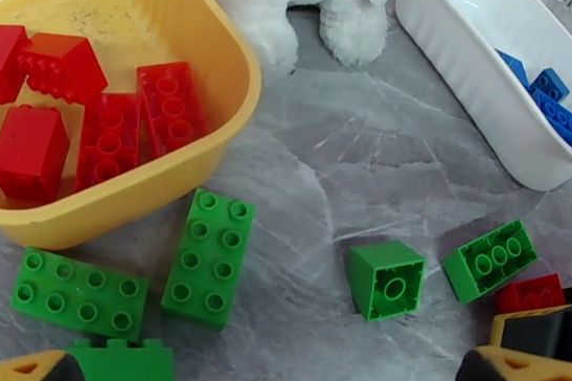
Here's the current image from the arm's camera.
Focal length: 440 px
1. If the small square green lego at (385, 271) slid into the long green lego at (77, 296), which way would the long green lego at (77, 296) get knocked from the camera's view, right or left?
Left
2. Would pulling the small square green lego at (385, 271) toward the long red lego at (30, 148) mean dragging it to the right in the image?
No
